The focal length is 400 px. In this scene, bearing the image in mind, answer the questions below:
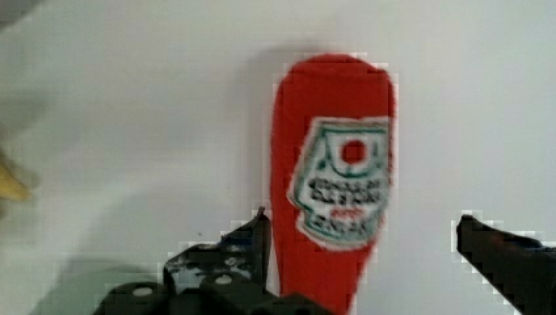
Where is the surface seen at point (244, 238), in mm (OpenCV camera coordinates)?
(-13, 27, 132)

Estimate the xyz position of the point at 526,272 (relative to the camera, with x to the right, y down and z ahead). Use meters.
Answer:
(0.076, 0.037, 0.128)

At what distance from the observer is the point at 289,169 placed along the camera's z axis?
7.52 inches

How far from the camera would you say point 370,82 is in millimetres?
188

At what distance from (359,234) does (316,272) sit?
0.027m

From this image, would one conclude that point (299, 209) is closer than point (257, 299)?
No

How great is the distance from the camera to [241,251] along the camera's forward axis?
4.83 inches

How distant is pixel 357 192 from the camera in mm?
188

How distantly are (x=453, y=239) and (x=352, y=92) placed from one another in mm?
98

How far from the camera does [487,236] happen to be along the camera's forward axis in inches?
5.80

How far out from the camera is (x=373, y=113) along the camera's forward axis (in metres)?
0.187

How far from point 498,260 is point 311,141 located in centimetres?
8.9

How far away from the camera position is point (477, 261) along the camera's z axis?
15.1 centimetres

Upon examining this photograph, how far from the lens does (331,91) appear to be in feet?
0.617

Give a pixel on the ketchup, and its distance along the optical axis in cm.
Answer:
[332,190], 18.8 cm

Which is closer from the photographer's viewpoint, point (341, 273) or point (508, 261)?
point (508, 261)

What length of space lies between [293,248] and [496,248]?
86 millimetres
